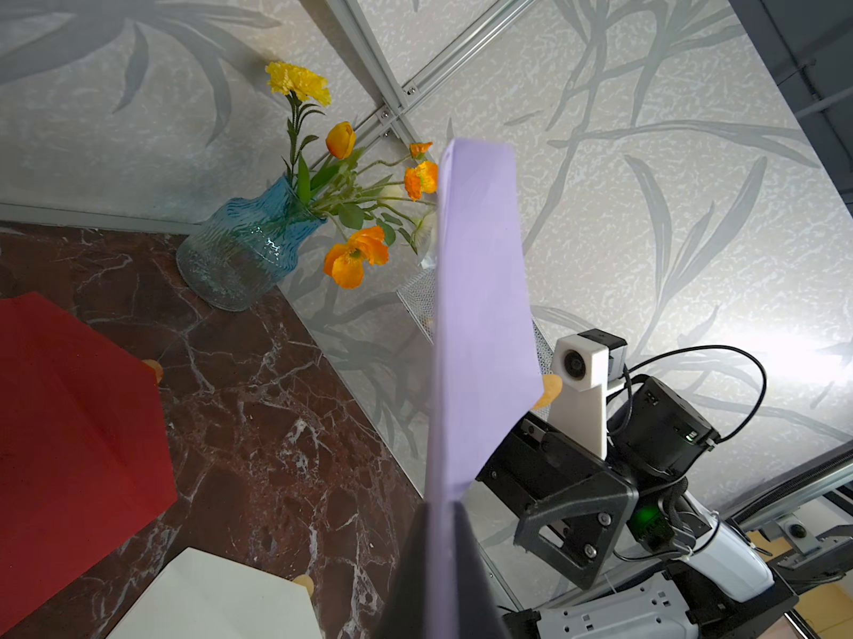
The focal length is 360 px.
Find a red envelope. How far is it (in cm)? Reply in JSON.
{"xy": [50, 453], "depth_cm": 28.4}
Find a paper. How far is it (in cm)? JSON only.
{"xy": [210, 597], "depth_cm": 32.1}
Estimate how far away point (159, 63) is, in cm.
37.0
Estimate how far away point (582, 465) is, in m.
0.252
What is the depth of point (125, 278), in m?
0.428
